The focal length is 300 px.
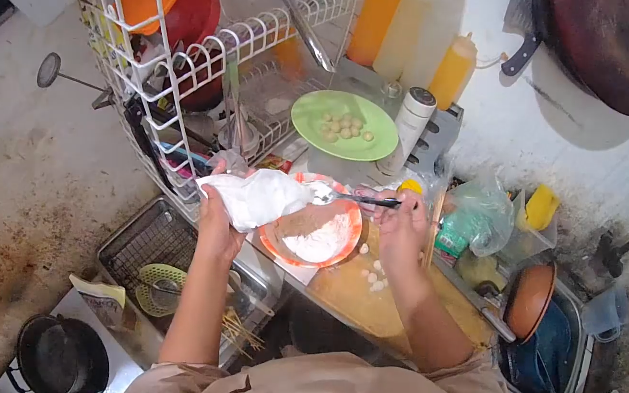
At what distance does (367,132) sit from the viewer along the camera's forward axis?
0.532 m

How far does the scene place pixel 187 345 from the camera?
341 millimetres

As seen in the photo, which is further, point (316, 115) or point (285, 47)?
point (285, 47)

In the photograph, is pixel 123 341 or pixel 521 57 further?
pixel 123 341

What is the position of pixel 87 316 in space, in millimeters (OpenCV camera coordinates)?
(-539, 290, 508)

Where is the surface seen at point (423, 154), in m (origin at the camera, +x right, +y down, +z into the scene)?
(0.263, -0.100, 0.673)

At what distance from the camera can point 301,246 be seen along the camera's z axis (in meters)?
0.544

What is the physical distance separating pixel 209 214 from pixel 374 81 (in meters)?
0.460

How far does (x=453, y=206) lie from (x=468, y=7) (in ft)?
1.393

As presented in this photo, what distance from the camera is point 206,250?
0.379 metres

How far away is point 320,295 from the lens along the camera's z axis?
1.639 ft

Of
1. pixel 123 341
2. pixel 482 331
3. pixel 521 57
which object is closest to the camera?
pixel 521 57

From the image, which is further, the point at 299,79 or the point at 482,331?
the point at 299,79

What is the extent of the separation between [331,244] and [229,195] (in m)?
0.234

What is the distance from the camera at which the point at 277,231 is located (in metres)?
0.551

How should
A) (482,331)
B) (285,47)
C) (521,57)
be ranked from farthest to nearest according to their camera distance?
(285,47) → (482,331) → (521,57)

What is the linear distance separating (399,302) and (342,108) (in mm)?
382

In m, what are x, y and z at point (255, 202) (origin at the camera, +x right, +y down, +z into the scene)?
(-0.080, 0.008, 0.395)

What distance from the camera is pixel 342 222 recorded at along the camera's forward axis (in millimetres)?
562

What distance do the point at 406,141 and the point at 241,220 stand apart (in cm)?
38.9

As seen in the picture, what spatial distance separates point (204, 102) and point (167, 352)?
450 mm

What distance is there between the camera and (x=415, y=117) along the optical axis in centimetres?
54.4

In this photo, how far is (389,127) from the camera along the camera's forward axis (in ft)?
1.771
